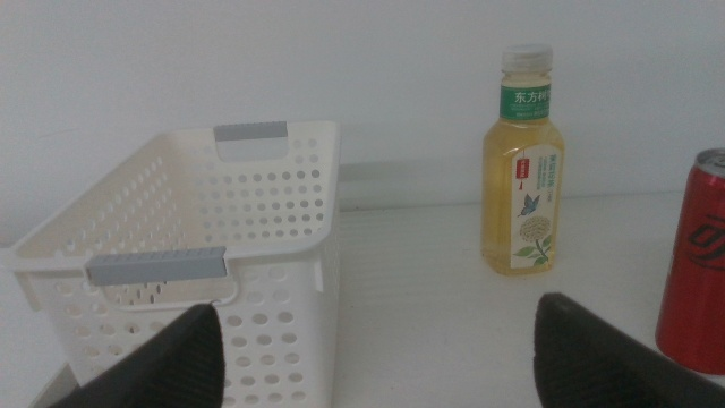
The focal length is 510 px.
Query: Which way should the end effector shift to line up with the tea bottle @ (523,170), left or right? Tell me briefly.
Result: With the gripper as reference, the tea bottle @ (523,170) sits to the right.
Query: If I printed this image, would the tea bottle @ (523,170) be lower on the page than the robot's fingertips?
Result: No.
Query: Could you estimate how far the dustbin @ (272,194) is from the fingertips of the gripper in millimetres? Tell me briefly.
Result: From the fingertips, the distance to the dustbin @ (272,194) comes to 421 millimeters.
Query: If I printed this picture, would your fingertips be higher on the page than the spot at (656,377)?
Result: Yes.
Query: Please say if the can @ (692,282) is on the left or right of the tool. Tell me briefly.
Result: In the photo, the can @ (692,282) is found to the right of the gripper.
